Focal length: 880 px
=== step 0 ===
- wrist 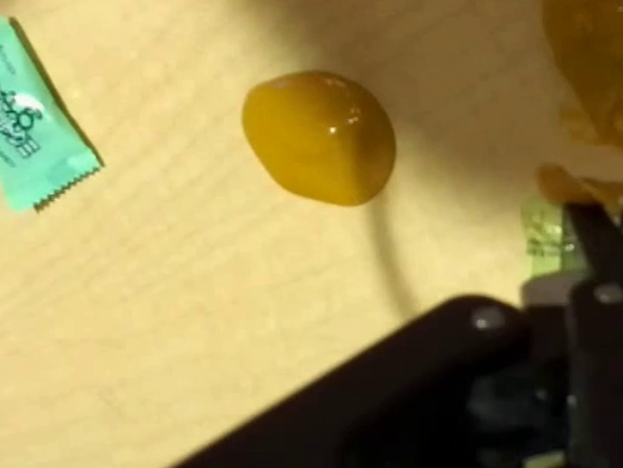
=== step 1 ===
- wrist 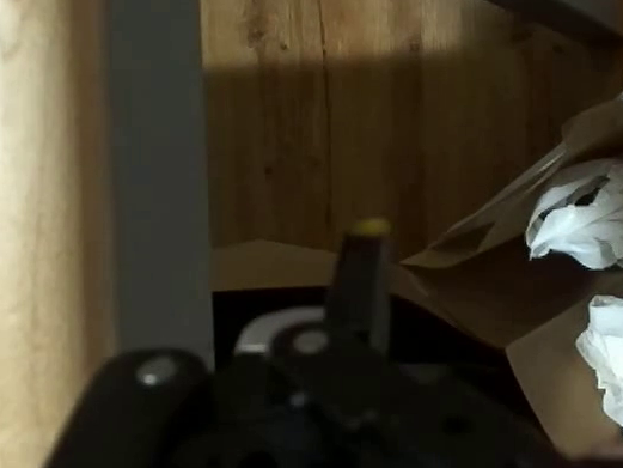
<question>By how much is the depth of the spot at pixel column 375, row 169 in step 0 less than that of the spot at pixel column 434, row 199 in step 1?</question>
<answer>747 millimeters</answer>
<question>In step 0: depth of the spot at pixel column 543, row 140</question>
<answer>226 millimeters</answer>
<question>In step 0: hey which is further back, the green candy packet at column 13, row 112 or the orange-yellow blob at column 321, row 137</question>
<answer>The green candy packet</answer>
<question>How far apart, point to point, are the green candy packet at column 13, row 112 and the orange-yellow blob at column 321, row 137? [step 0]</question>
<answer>109 millimeters</answer>
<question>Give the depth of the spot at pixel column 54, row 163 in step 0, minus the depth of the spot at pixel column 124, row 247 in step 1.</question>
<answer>76 millimeters</answer>
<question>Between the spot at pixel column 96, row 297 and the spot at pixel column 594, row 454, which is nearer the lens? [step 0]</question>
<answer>The spot at pixel column 594, row 454</answer>
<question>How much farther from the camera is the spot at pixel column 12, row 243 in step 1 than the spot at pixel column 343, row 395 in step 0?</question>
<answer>107 millimeters</answer>
